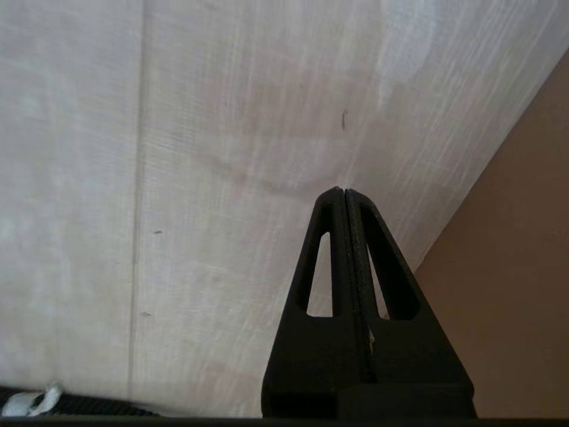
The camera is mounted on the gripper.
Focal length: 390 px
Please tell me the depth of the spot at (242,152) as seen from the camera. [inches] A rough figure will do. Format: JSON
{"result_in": 7}
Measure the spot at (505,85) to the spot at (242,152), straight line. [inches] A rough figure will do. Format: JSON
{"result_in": 5}
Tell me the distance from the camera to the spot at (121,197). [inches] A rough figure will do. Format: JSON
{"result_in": 8}
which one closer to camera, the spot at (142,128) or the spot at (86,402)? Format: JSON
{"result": "spot at (142,128)"}
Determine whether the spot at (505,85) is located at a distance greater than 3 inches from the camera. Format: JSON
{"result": true}
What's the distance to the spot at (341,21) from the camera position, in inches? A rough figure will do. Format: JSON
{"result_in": 6}
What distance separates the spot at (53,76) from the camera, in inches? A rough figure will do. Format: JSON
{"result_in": 7}
